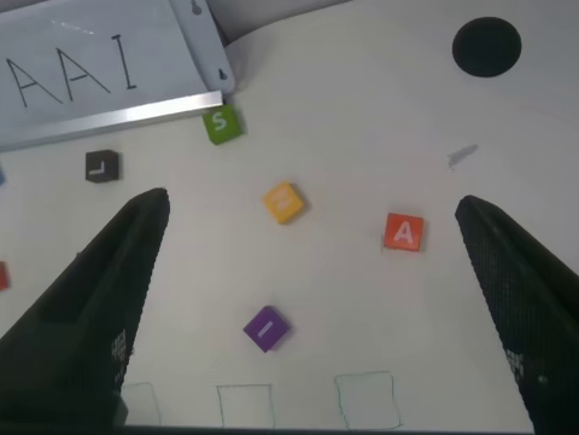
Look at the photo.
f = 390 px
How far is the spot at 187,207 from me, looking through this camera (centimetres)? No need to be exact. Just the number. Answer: 39
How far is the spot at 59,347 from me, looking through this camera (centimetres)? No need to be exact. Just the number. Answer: 7
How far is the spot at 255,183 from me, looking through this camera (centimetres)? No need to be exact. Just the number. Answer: 38
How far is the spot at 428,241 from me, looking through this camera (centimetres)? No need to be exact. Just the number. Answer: 35
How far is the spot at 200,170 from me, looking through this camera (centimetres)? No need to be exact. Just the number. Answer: 40
